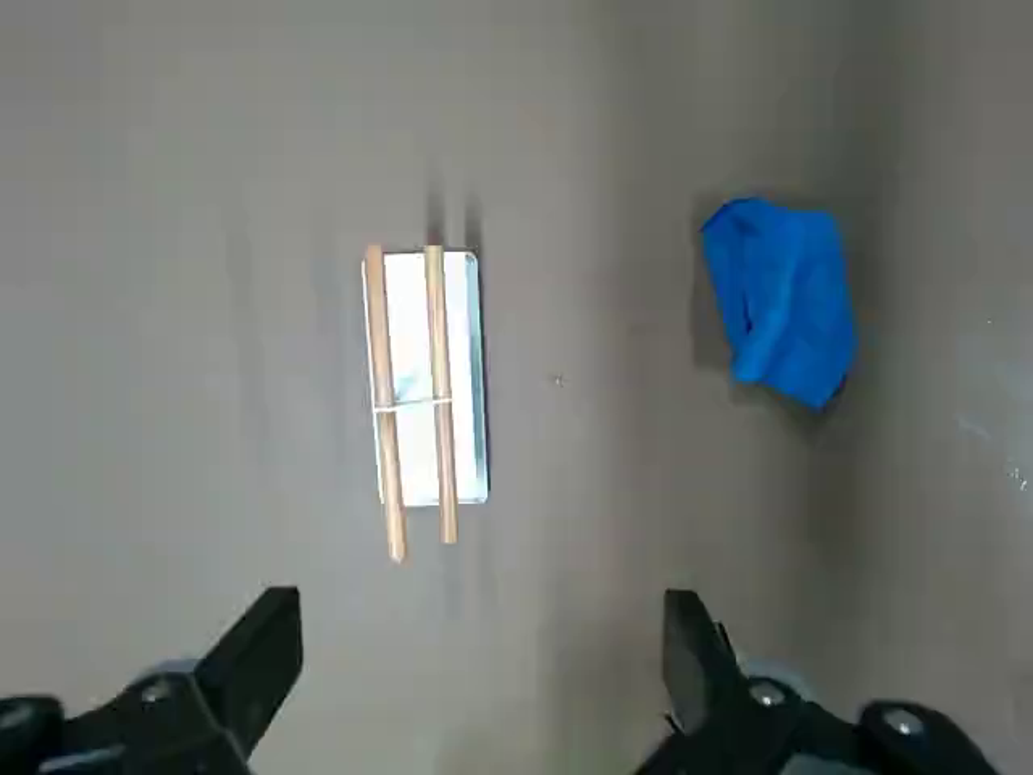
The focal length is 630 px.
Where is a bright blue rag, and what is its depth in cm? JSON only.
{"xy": [777, 265], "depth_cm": 57.1}
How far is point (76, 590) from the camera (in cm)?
62.6
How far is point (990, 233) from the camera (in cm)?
57.4
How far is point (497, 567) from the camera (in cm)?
62.4
